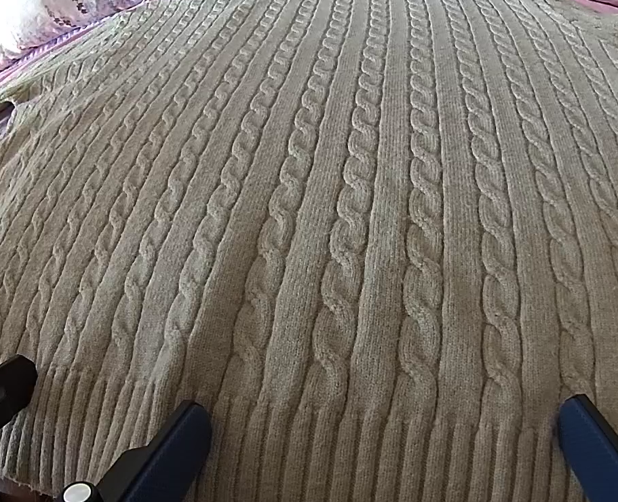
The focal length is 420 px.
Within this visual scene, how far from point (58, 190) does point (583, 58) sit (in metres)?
0.331

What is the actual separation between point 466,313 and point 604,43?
10.53 inches

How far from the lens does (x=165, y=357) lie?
0.128 meters

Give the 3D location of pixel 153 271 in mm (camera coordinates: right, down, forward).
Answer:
(-59, 7, 151)

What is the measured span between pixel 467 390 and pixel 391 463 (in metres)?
0.031

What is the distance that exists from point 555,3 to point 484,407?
35.3 cm

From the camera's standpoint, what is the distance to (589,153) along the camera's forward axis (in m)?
0.163

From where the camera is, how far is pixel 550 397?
0.103 metres

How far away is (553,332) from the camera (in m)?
0.115

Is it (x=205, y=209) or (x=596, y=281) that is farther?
(x=205, y=209)

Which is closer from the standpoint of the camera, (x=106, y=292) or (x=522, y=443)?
(x=522, y=443)

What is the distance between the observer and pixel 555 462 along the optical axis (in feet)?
0.306

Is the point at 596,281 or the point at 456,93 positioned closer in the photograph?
the point at 596,281

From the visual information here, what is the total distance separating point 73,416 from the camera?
12.1 cm

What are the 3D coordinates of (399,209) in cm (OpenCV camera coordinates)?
(3.4, -1.6, 15.4)

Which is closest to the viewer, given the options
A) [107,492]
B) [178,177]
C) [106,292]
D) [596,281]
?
[107,492]

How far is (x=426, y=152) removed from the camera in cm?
17.2

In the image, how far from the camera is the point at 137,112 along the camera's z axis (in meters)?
0.228

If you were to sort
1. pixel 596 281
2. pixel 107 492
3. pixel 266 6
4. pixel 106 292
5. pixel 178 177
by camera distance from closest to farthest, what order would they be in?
pixel 107 492 < pixel 596 281 < pixel 106 292 < pixel 178 177 < pixel 266 6

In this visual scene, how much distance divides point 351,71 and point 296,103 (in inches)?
1.66

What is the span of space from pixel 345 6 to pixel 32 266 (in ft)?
0.937

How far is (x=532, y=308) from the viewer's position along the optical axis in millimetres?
122

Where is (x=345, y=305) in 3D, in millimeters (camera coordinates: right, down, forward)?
(12, 17, 131)
